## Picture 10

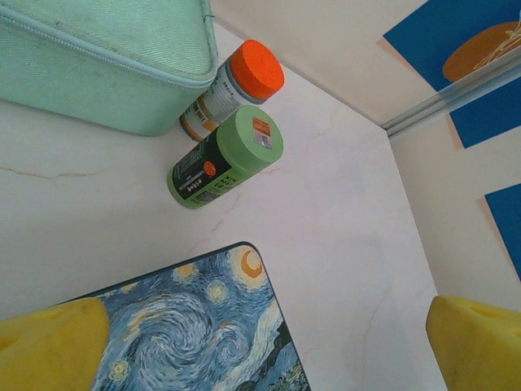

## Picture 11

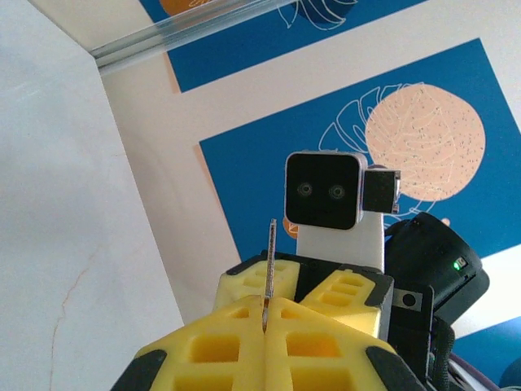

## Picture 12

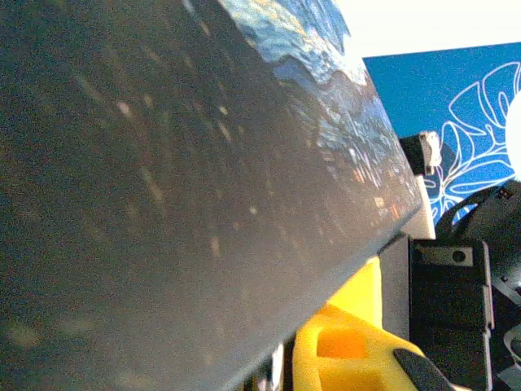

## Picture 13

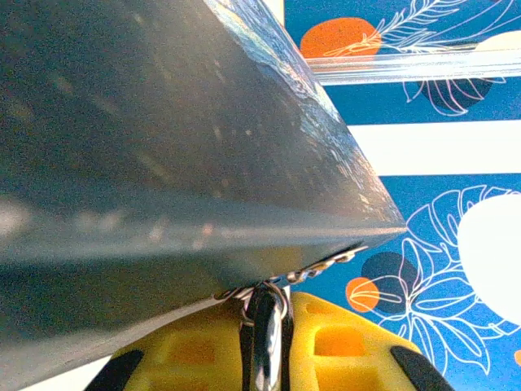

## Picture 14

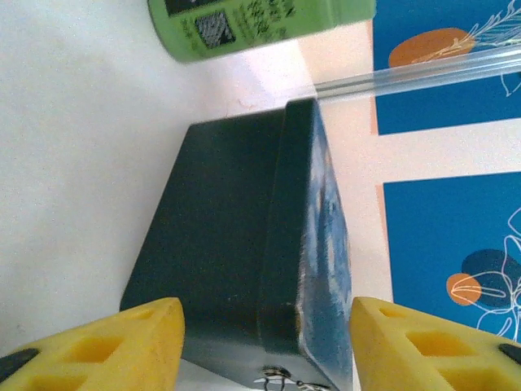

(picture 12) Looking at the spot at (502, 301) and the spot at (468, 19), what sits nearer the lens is the spot at (502, 301).
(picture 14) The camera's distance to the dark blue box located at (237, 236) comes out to 13 centimeters.
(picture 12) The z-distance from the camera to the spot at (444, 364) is 14 centimeters.
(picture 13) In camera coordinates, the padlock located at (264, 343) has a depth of 7 centimeters.
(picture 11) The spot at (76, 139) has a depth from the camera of 44 centimeters.
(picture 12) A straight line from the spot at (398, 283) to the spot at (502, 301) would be 14 centimeters long.
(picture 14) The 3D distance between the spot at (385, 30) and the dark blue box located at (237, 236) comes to 61 centimeters.
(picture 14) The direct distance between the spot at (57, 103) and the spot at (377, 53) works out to 68 centimeters.
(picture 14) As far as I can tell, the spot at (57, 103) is 11 centimeters from the camera.
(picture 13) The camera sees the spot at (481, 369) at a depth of 55 centimeters.
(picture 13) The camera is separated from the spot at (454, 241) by 60 centimeters.
